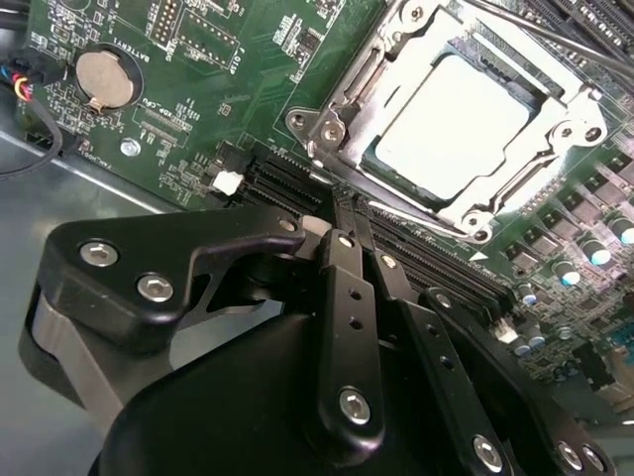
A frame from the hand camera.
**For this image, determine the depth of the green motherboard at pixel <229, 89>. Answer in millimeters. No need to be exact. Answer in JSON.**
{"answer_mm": 143}

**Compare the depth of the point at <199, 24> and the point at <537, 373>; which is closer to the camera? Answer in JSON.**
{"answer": "point at <199, 24>"}

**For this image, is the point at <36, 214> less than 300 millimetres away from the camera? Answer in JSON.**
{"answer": true}

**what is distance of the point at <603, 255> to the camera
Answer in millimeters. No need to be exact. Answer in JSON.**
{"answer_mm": 165}

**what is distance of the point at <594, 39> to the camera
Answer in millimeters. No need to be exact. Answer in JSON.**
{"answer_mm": 124}

